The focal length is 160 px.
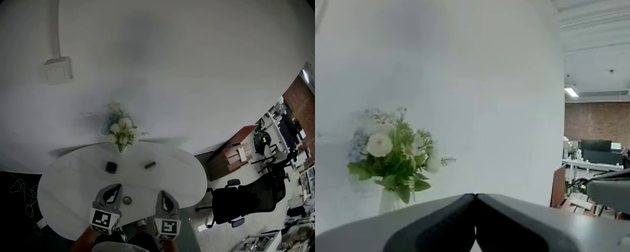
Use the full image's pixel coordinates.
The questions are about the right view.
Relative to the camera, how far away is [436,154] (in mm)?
304

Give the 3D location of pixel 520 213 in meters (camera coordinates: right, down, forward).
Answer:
(0.025, 0.047, 0.079)

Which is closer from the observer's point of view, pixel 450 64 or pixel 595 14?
pixel 450 64

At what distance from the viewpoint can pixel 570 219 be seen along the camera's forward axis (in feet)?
0.23

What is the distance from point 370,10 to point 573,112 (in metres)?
7.09

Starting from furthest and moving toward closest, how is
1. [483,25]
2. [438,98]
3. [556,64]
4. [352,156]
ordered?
[556,64] → [483,25] → [438,98] → [352,156]

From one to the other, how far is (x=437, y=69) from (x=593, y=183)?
474 millimetres

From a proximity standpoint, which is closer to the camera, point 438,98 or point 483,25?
point 438,98

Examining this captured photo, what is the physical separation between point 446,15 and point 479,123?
0.42 metres

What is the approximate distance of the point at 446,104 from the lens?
51.4 centimetres

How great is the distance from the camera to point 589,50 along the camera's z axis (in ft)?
8.38

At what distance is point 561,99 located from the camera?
5.215ft

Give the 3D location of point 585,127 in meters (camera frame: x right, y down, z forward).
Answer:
(4.405, 0.083, 5.652)

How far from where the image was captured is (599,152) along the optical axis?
2.91m

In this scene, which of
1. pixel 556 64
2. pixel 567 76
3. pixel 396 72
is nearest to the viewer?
pixel 396 72

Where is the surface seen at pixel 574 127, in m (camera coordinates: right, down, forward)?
(4.036, 0.076, 5.865)

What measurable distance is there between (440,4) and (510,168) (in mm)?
782

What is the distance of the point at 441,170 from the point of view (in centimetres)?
50.6

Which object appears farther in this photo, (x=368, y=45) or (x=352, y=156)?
(x=368, y=45)

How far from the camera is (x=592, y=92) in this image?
5284mm

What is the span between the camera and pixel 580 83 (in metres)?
4.63

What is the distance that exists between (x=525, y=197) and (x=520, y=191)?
112 mm

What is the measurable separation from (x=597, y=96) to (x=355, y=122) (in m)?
7.04
